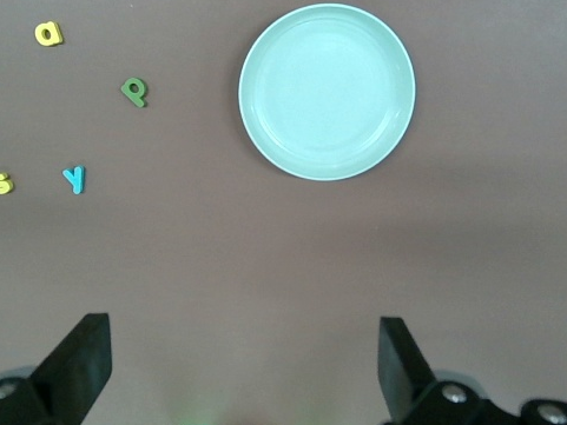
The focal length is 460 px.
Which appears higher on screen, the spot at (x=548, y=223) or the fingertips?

The spot at (x=548, y=223)

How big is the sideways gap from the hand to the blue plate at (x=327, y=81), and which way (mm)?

70 millimeters to the right

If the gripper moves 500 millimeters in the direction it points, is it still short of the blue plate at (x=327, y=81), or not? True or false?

False

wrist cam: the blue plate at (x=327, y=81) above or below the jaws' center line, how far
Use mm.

108 millimeters up

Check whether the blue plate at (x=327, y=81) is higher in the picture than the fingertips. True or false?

True

